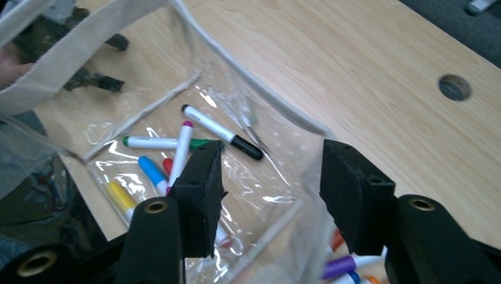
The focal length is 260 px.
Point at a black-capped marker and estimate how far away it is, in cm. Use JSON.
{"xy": [192, 113], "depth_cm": 35.7}
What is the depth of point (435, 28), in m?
0.440
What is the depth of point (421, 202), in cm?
6.8
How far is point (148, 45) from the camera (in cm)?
42.3
